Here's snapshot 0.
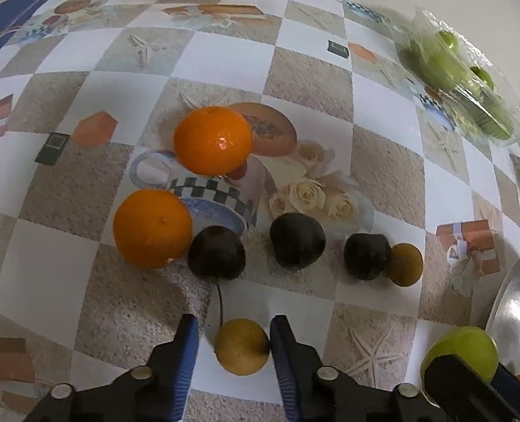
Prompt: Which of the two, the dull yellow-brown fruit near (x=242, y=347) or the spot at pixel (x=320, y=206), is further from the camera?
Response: spot at pixel (x=320, y=206)

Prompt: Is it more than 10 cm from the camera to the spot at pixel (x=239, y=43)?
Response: Yes

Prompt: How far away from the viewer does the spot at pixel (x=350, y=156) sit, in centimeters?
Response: 17.4

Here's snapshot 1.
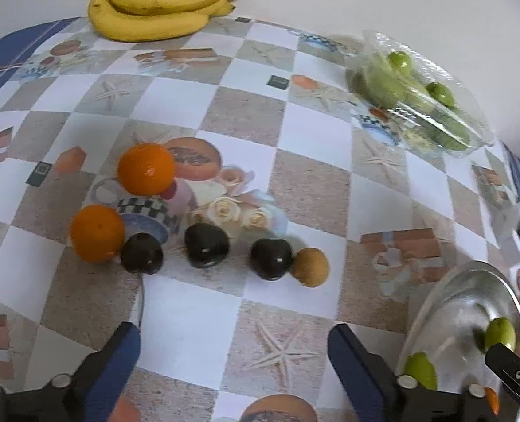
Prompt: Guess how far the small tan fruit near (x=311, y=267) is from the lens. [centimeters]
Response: 16.2

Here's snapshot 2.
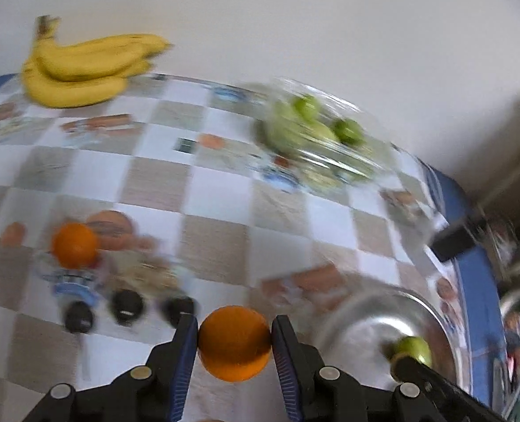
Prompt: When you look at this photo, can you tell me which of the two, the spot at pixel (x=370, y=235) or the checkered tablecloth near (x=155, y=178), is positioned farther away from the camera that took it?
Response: spot at pixel (x=370, y=235)

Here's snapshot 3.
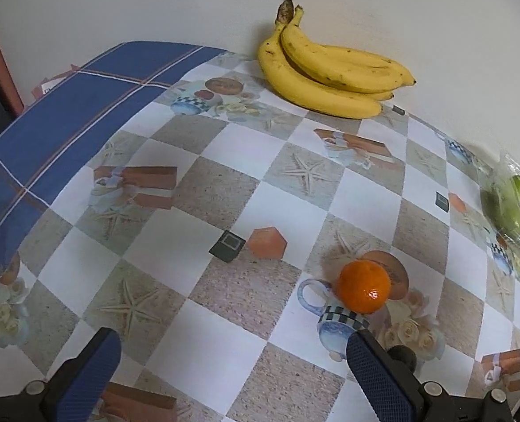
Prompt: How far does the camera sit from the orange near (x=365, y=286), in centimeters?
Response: 17.3

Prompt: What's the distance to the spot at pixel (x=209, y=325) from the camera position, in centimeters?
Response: 17.8

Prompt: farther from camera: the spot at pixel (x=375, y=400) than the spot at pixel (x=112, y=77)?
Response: No

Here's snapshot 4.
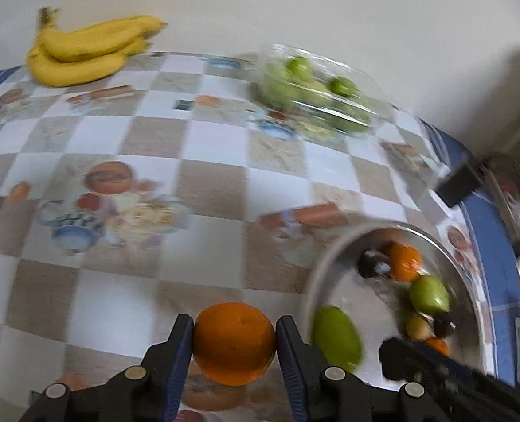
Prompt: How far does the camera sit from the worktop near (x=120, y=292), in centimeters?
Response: 17.9

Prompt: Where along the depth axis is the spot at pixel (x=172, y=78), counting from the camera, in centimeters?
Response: 34.3

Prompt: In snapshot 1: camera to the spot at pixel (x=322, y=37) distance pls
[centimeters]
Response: 34.3

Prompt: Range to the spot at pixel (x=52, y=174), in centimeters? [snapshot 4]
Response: 21.6

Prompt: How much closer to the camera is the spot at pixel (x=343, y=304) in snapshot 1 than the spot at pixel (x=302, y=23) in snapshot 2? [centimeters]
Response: 15.3

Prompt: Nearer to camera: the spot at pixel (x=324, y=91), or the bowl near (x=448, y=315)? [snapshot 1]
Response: bowl near (x=448, y=315)

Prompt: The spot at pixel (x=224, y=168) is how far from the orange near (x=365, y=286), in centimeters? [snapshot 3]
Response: 16.3

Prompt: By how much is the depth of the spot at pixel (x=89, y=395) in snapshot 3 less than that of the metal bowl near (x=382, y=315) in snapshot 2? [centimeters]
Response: 19.6

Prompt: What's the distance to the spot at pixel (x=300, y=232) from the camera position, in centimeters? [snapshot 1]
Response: 19.5

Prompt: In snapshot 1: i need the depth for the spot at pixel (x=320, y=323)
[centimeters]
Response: 16.9

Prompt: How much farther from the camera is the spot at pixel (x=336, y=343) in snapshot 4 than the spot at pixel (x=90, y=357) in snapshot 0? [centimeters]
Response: 6.4

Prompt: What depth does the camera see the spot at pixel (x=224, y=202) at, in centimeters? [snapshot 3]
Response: 23.5

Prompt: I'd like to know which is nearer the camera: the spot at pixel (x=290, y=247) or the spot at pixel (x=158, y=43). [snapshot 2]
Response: spot at pixel (x=290, y=247)

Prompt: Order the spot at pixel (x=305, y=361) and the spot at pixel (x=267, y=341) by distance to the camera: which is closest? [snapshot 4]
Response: spot at pixel (x=305, y=361)

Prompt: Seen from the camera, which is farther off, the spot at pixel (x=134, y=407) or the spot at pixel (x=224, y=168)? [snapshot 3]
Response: spot at pixel (x=224, y=168)

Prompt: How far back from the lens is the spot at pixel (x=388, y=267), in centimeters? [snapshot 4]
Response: 23.2

